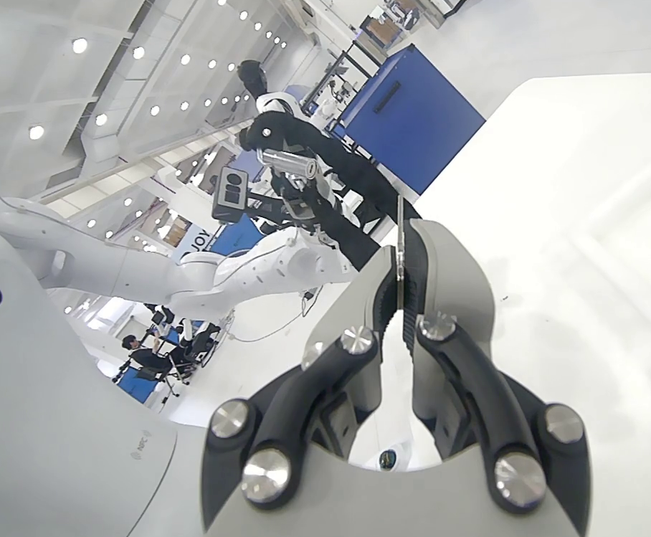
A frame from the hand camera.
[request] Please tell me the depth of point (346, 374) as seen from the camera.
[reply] 82 mm
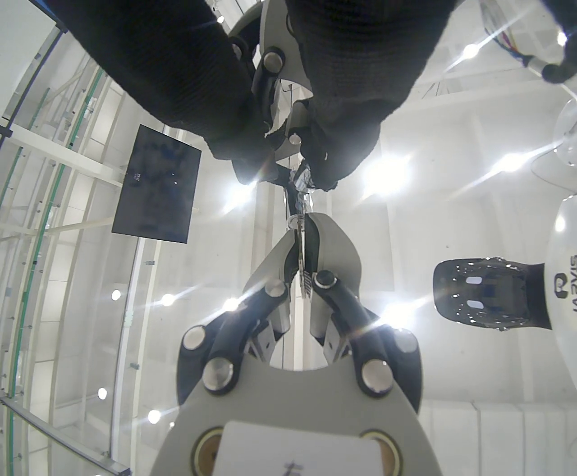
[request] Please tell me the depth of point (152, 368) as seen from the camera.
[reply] 3691 mm
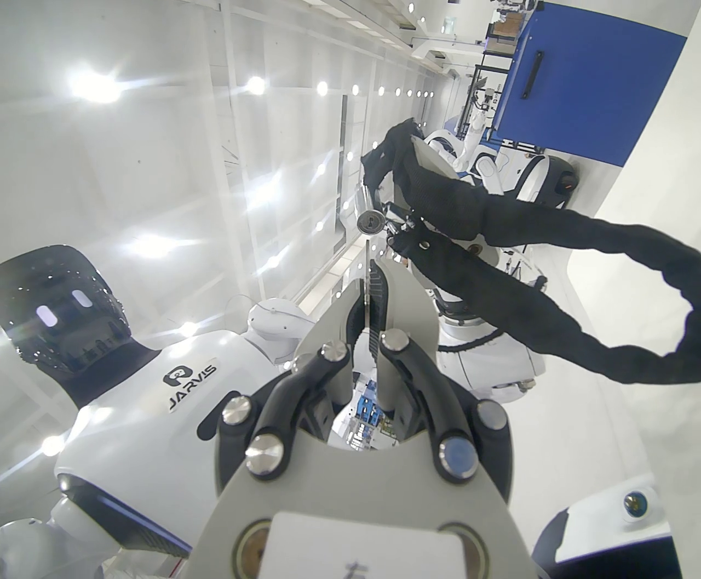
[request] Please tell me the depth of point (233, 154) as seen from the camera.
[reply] 3477 mm
